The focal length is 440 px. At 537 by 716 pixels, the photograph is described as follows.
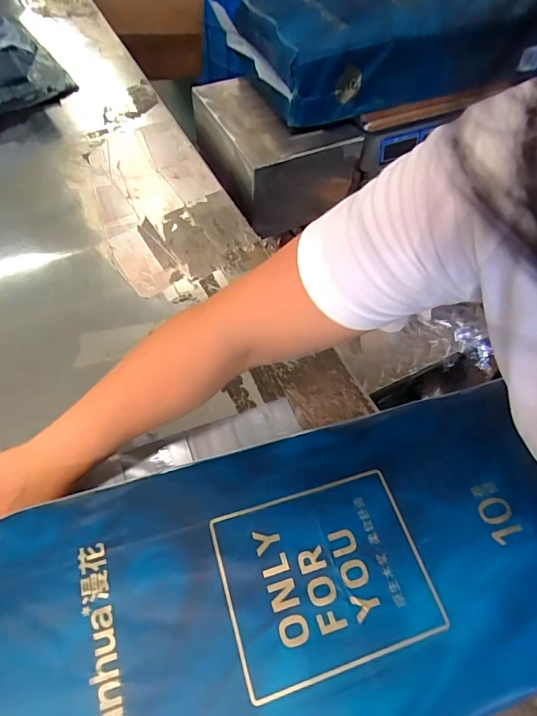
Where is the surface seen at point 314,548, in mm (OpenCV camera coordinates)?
(36, 149, 345)

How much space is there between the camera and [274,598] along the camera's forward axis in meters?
0.324

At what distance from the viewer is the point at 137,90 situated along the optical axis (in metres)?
0.845

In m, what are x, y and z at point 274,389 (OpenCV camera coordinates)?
(0.008, 0.039, 0.541)

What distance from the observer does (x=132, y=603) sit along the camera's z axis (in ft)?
1.042

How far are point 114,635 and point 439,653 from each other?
0.750 feet

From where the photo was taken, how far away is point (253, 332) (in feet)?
1.096

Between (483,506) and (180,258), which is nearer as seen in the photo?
(483,506)

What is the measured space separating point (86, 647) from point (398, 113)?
2.667ft

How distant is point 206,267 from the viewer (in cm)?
63.1

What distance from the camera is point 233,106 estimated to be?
0.732m

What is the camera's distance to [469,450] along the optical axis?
0.401 m

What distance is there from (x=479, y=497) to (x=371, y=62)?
0.631 meters

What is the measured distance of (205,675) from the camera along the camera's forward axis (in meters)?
0.296

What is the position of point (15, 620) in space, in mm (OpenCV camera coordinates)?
(-176, 183, 308)

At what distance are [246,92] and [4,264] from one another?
1.270 metres

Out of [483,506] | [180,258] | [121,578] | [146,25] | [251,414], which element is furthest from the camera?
[146,25]

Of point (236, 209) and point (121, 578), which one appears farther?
point (236, 209)

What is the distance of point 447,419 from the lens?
0.417 meters

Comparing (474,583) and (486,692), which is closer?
(486,692)

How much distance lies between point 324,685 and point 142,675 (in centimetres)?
12.2

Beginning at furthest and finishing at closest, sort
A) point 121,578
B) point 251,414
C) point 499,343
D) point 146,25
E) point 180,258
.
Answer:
point 146,25, point 180,258, point 251,414, point 121,578, point 499,343

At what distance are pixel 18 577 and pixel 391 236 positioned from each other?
1.149 feet
